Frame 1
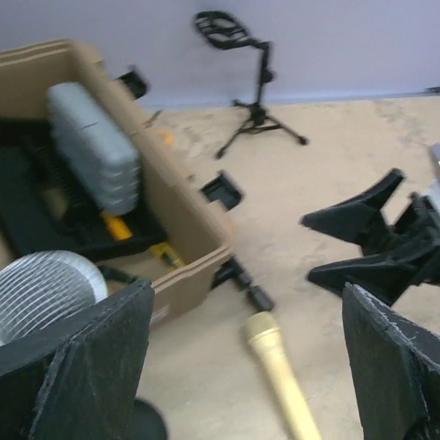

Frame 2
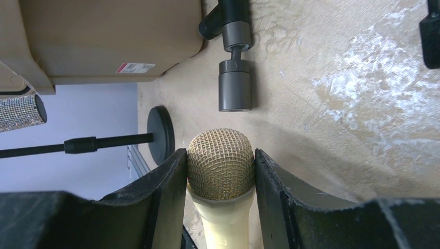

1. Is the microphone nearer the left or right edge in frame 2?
left
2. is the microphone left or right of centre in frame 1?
left
